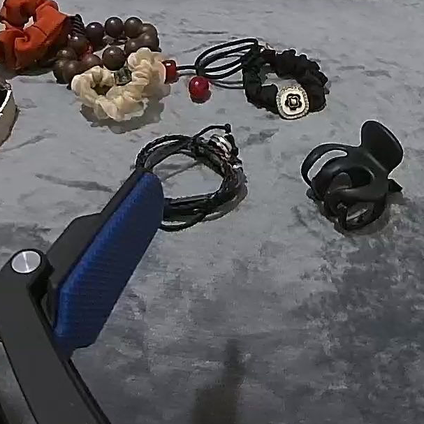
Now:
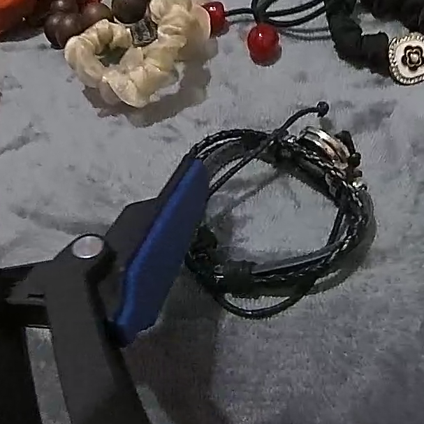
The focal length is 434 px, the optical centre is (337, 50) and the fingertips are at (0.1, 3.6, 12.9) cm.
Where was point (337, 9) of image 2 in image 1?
[248, 68]
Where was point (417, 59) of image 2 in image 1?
[295, 103]
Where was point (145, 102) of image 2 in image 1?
[122, 119]
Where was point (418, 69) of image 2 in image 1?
[296, 109]
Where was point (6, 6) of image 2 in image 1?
[25, 49]
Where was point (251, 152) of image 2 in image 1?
[181, 149]
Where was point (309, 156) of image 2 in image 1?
[214, 152]
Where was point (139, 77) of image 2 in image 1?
[119, 102]
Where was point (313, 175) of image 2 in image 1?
[215, 163]
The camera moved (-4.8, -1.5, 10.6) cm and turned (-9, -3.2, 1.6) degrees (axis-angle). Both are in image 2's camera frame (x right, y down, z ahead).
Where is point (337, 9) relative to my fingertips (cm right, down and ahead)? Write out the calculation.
In image 1: (248, 68)
Lens distortion: small
Without the rotation = (248, 68) rotated by (9, 3.2, -1.6) degrees = (272, 2)
Shift in x = 272 - 337 = -65 px
Pixels from centre = 272 - 337 = -65 px
Depth = (focal length × move right - pixels from centre × move ahead) / shift = (434 × (-4.8) - (-65) × 10.6) / (-65) = (-2083.2 - (-689)) / (-65) = -1394.2 / (-65) = 21.4 cm
Right of the camera = (x - centre x) × depth / focal length = (337 - 337) × 21.4 / 434 = 0.0 cm
Down from the camera = (y - centre y) × depth / focal length = (9 - 50) × 21.4 / 434 = -2.0 cm
From the fingertips = (right, down, depth) - fingertips = (0.0, -2.0, 21.4) - (0.1, 3.6, 12.9) = (-0.1, -5.6, 8.5) cm
Would closing now pinch that exact spot? no
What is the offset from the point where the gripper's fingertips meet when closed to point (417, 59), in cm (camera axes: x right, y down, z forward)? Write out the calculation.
In image 1: (295, 103)
Lens distortion: small
Without the rotation = (295, 103) rotated by (9, 3.2, -1.6) degrees = (320, 35)
Shift in x = 320 - 417 = -97 px
Pixels from centre = 320 - 337 = -17 px
Depth = (focal length × move right - pixels from centre × move ahead) / shift = (434 × (-4.8) - (-17) × 10.6) / (-97) = (-2083.2 - (-180.2)) / (-97) = -1903 / (-97) = 19.6 cm
Right of the camera = (x - centre x) × depth / focal length = (417 - 337) × 19.6 / 434 = 3.6 cm
Down from the camera = (y - centre y) × depth / focal length = (59 - 50) × 19.6 / 434 = 0.4 cm
From the fingertips = (right, down, depth) - fingertips = (3.6, 0.4, 19.6) - (0.1, 3.6, 12.9) = (3.5, -3.2, 6.7) cm
Would closing now pinch that exact spot? no
